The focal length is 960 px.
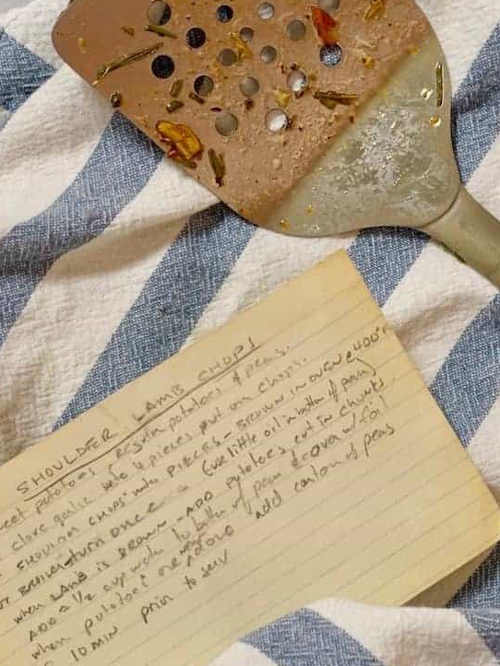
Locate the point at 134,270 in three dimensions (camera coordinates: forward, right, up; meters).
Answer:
(0.41, -0.05, 0.03)

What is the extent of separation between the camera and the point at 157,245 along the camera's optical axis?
1.35ft

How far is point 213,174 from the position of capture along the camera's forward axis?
0.40 m

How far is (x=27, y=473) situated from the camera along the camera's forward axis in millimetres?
386

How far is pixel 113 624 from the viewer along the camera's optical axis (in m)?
0.38

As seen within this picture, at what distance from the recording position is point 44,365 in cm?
40

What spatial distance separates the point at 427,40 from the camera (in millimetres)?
407

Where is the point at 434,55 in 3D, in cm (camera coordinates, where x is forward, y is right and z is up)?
(41, 8, 12)

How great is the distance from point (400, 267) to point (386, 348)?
0.12ft

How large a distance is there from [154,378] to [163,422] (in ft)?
0.06

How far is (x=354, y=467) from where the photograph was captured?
40 cm

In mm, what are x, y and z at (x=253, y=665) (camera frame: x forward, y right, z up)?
(346, 1, -121)

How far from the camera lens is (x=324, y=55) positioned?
1.32 ft

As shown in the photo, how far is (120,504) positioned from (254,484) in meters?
0.06

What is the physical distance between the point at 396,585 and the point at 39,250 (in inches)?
7.9

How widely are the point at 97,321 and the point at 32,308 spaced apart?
0.03 meters

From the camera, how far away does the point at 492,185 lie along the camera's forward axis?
413 mm

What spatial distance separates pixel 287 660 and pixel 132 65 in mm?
238
